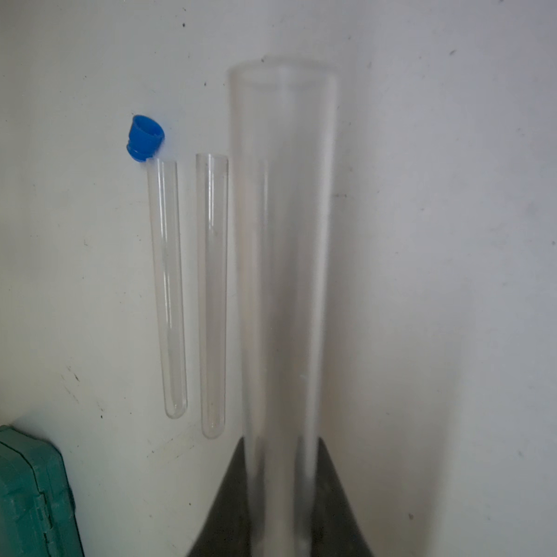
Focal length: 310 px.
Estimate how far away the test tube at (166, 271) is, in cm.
19.0
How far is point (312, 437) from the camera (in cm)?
15.0
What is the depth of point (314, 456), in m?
0.079
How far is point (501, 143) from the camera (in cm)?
9.6
